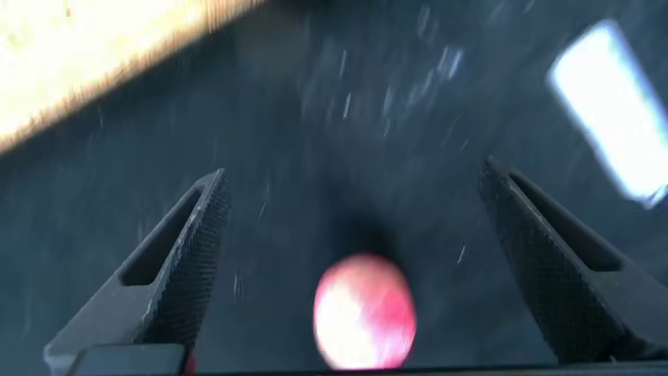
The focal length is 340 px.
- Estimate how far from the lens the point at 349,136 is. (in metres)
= 0.235
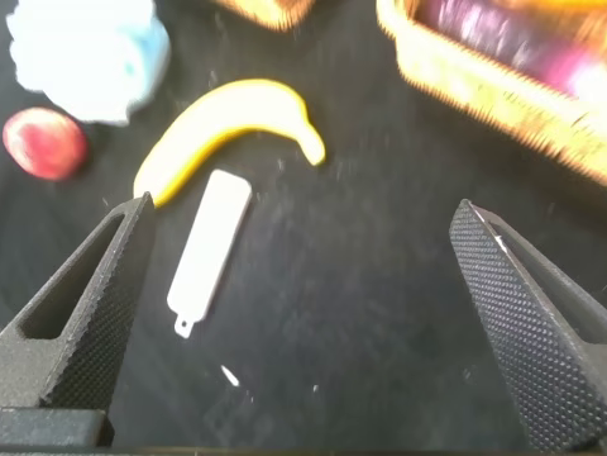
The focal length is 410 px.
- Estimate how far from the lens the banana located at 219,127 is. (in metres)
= 0.337
